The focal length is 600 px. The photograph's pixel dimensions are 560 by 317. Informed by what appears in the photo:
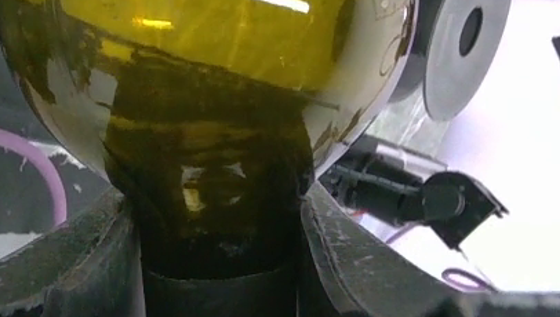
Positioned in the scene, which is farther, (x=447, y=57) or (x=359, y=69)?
(x=447, y=57)

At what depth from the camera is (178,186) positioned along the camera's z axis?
98mm

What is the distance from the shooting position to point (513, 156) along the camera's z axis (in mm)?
877

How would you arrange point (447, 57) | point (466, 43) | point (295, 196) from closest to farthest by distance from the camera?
point (295, 196) < point (447, 57) < point (466, 43)

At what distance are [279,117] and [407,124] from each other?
680 mm

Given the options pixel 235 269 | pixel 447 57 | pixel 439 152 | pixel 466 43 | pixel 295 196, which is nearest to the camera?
pixel 235 269

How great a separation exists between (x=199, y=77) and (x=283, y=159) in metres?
0.021

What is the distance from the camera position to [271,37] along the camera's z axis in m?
0.086

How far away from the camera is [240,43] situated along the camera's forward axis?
3.36 inches

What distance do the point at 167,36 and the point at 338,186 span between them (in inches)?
22.17

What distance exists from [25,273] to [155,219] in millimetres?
28

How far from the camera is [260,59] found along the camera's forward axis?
0.285 feet

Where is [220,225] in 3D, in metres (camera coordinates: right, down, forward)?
(-0.010, 0.011, 0.102)

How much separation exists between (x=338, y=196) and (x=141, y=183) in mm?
550

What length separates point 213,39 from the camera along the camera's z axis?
84mm

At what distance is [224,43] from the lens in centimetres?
8.5

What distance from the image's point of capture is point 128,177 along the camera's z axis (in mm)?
98

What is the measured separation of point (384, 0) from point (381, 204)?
552 millimetres

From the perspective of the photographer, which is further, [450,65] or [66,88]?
[450,65]

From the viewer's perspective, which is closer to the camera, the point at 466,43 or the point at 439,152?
the point at 466,43

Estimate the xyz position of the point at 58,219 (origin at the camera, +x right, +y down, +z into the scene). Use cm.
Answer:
(-13.5, 3.7, 36.2)

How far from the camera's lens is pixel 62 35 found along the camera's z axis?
3.43 inches

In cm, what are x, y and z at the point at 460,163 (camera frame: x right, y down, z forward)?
(27.0, 0.5, 91.6)
